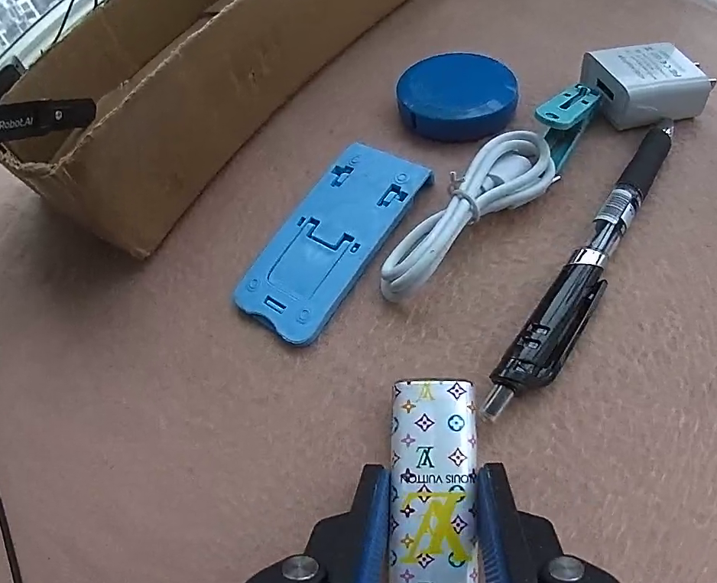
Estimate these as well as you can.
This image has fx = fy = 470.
Pixel 558,41 is farther from the camera than pixel 676,561 by 11 centimeters.
Checking pixel 618,517 against pixel 655,151, the farther from the camera turns out to be pixel 655,151.
Pixel 618,517 and the lighter located at 434,515 are 5 centimeters apart.
The lighter located at 434,515 appears at a camera distance of 10 centimeters.
